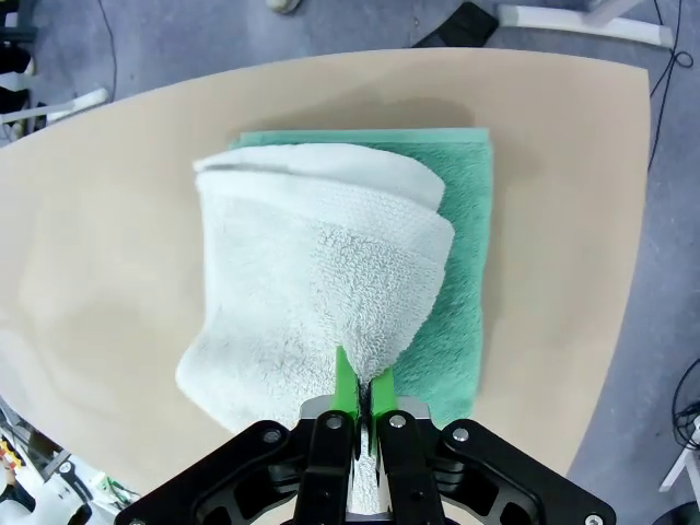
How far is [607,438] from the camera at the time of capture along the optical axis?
3.987ft

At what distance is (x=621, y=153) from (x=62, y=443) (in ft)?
3.23

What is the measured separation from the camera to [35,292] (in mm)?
423

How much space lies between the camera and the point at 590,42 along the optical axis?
79.2 cm

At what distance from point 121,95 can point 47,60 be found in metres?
0.71

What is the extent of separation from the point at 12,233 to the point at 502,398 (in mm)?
611

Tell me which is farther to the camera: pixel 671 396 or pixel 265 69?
pixel 671 396

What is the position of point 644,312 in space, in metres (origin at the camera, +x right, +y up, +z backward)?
(0.936, -0.132, -1.020)

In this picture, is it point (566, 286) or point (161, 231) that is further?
point (161, 231)

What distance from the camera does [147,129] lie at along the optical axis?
0.27 metres

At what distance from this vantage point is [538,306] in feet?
0.77

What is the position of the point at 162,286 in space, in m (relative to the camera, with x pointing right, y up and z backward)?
(-0.169, -0.013, -0.327)

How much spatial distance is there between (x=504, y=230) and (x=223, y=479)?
20.2 cm

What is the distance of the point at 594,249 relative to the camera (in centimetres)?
21.2

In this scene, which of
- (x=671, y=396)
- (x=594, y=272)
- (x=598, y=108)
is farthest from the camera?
(x=671, y=396)

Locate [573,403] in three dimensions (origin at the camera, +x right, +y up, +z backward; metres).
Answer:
(0.165, -0.098, -0.252)

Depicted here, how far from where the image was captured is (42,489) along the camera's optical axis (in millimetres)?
665

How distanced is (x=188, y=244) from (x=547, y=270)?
0.867 ft

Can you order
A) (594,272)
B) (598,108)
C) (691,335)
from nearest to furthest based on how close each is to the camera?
(598,108), (594,272), (691,335)

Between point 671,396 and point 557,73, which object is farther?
point 671,396

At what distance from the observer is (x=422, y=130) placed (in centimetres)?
19.6

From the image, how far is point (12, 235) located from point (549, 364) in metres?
0.64

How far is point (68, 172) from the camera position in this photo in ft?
1.05
